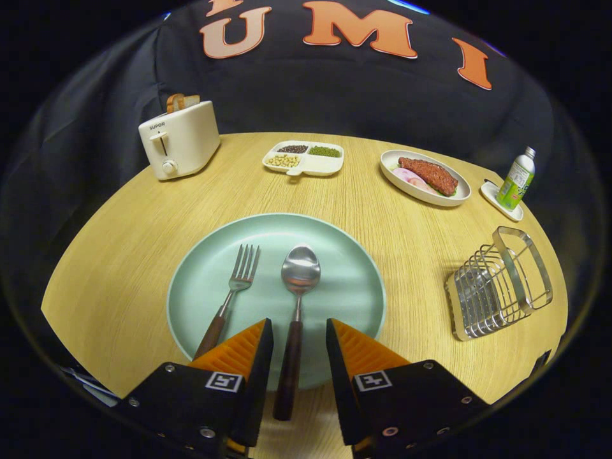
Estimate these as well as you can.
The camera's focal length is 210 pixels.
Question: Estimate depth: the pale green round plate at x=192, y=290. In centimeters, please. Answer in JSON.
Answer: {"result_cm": 18.4}

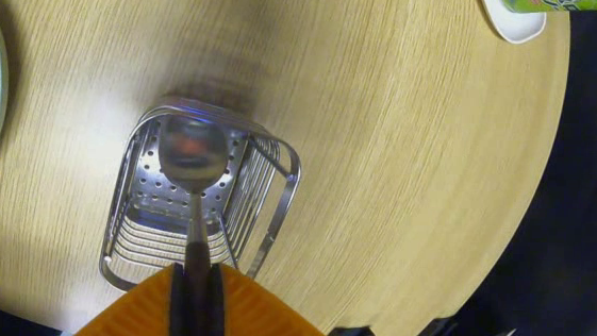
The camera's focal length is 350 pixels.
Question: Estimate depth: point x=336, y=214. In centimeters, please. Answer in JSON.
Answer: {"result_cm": 28.7}

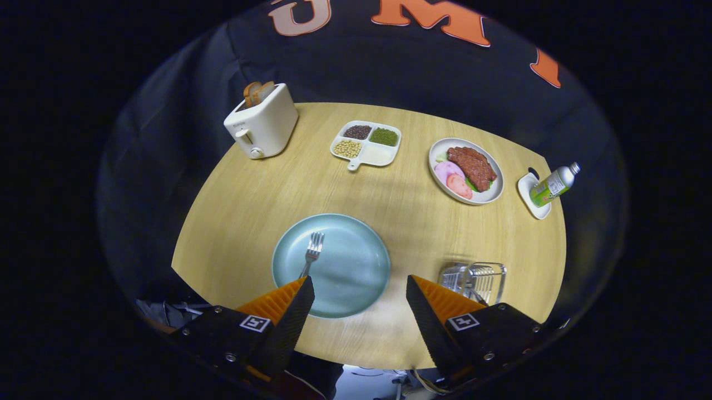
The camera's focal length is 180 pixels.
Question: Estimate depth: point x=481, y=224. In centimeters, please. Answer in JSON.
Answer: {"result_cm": 32.2}

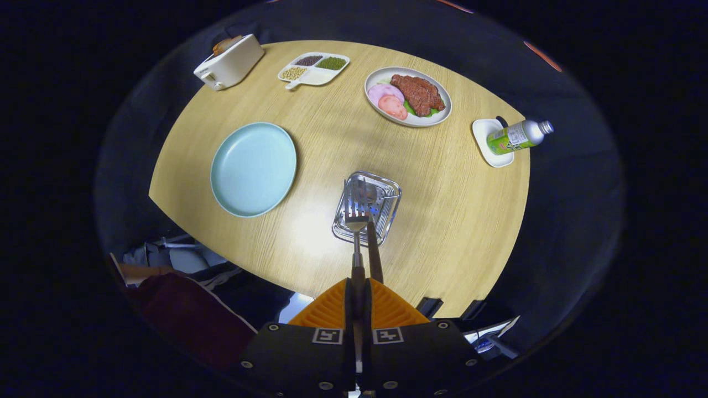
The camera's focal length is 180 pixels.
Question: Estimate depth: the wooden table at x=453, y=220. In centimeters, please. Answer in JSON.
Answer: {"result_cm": 34.1}

